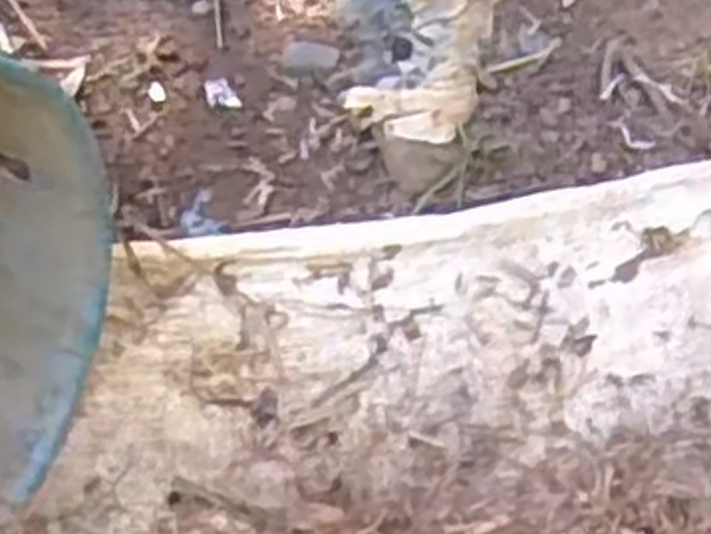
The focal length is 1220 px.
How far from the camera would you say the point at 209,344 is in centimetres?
58.3

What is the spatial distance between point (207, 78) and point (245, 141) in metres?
0.043

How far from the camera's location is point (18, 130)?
48.5 cm

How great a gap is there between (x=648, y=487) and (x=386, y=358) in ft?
0.449

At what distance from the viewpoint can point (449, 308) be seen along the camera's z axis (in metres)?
0.590

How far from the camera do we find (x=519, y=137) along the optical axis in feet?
2.063

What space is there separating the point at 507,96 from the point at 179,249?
0.188m

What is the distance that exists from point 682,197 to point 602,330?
78 millimetres

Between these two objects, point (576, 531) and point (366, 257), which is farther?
point (366, 257)

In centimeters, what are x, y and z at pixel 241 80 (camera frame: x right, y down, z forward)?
(-6.1, -10.0, 65.7)

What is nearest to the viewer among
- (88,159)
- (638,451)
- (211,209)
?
(88,159)

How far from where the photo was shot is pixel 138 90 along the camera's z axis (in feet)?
2.138

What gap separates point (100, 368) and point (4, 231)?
8.0 centimetres

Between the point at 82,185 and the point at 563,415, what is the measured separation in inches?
9.31

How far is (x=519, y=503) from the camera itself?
1.778 feet

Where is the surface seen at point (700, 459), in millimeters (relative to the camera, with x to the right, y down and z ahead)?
(156, 88, 549)

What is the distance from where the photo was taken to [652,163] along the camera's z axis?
62.6 cm

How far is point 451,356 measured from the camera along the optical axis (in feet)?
1.905

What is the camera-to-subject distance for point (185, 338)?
58.3 cm

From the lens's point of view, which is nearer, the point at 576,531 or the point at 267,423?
the point at 576,531

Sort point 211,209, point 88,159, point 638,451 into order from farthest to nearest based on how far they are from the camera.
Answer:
point 211,209
point 638,451
point 88,159

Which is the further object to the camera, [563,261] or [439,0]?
[439,0]

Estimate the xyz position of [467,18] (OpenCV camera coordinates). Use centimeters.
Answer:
(6.0, -13.4, 65.3)
